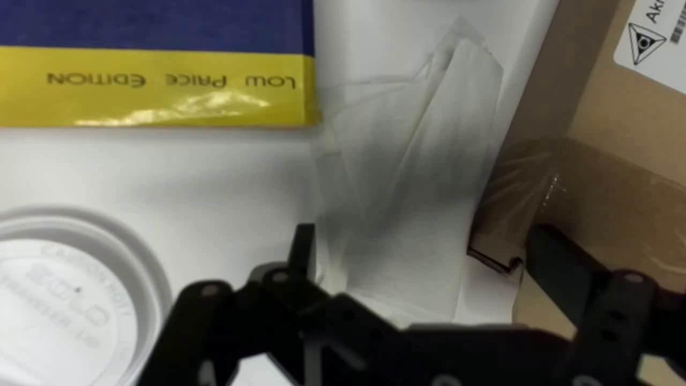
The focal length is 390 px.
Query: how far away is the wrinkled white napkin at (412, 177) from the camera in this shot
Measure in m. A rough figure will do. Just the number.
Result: 0.18
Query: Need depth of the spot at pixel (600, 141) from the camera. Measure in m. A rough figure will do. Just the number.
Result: 0.16
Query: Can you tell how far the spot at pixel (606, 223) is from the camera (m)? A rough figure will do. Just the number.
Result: 0.16
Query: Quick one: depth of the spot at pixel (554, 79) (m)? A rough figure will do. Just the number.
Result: 0.17
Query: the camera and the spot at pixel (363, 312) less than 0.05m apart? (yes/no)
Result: no
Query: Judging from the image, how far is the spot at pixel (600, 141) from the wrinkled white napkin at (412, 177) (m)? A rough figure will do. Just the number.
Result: 0.08
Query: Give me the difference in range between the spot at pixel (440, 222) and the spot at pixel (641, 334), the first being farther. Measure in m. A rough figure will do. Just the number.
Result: 0.10
